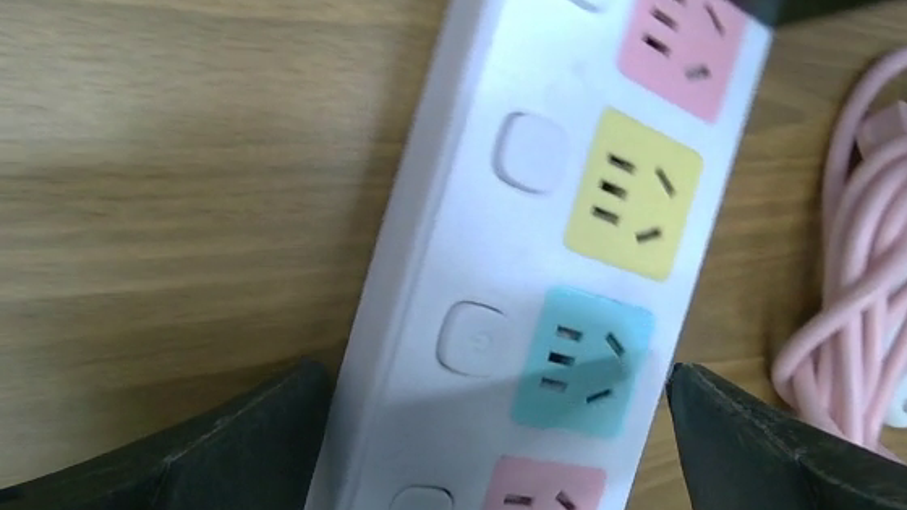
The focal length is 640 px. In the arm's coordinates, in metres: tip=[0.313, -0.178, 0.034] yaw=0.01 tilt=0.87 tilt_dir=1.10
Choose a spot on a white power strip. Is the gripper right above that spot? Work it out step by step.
White power strip: at (559, 258)
Where the gripper would land: (497, 376)
Gap right in the image ≈ 0.011 m
Gap up in the image ≈ 0.027 m
Image right, in the arm's axes = (cos(yaw), sin(yaw)) = (cos(0.01), sin(0.01)) = (1.000, 0.010)
Image up, in the arm's axes = (-sin(yaw), cos(yaw)) = (-0.010, 1.000)
Move = gap right · image right + gap up · image up = 0.011 · (1.000, 0.010) + 0.027 · (-0.010, 1.000) = (0.011, 0.027) m
New position = tip + move = (0.313, -0.178) + (0.011, 0.027) = (0.324, -0.151) m
Distance to move = √(0.011² + 0.027²) = 0.029 m
Lined up (within 0.02 m)? 0.029 ≥ 0.02, so no
